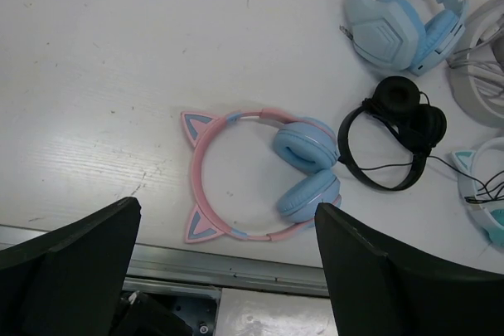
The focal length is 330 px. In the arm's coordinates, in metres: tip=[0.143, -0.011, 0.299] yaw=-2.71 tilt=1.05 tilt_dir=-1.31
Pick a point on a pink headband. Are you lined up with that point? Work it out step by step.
Pink headband: at (206, 225)
Spot straight below the gripper: (171, 212)
Offset right in the image: about 0.048 m
Offset up in the image: about -0.016 m
Image right, in the arm's axes = (cos(yaw), sin(yaw)) = (cos(-2.71), sin(-2.71)) = (-0.908, -0.418)
Image up, in the arm's axes = (-sin(yaw), cos(yaw)) = (0.418, -0.908)
Move = offset right * image right + offset up * image up = 0.048 * (-0.908, -0.418) + (-0.016) * (0.418, -0.908) = (-0.050, -0.006) m
New position = tip + move = (0.143, -0.011) + (-0.050, -0.006) = (0.093, -0.017) m
Distance to move = sqrt((-0.050)^2 + (-0.006)^2) = 0.050 m
Lined up (within 0.02 m)? 0.050 >= 0.02, so no
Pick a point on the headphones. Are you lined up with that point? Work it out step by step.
Headphones: at (303, 142)
Spot straight below the gripper: (171, 212)
Offset right in the image: about 0.158 m
Offset up in the image: about 0.090 m
Image right, in the arm's axes = (cos(yaw), sin(yaw)) = (cos(-2.71), sin(-2.71)) = (-0.908, -0.418)
Image up, in the arm's axes = (-sin(yaw), cos(yaw)) = (0.418, -0.908)
Move = offset right * image right + offset up * image up = 0.158 * (-0.908, -0.418) + 0.090 * (0.418, -0.908) = (-0.106, -0.148) m
New position = tip + move = (0.143, -0.011) + (-0.106, -0.148) = (0.037, -0.159) m
Distance to move = sqrt((-0.106)^2 + (-0.148)^2) = 0.182 m
Lined up (within 0.02 m)? 0.182 >= 0.02, so no
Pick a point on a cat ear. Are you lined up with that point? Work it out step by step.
Cat ear: at (195, 123)
Spot straight below the gripper: (171, 212)
Offset right in the image: about 0.027 m
Offset up in the image: about 0.120 m
Image right, in the arm's axes = (cos(yaw), sin(yaw)) = (cos(-2.71), sin(-2.71)) = (-0.908, -0.418)
Image up, in the arm's axes = (-sin(yaw), cos(yaw)) = (0.418, -0.908)
Move = offset right * image right + offset up * image up = 0.027 * (-0.908, -0.418) + 0.120 * (0.418, -0.908) = (0.026, -0.120) m
New position = tip + move = (0.143, -0.011) + (0.026, -0.120) = (0.169, -0.131) m
Distance to move = sqrt(0.026^2 + (-0.120)^2) = 0.123 m
Lined up (within 0.02 m)? 0.123 >= 0.02, so no
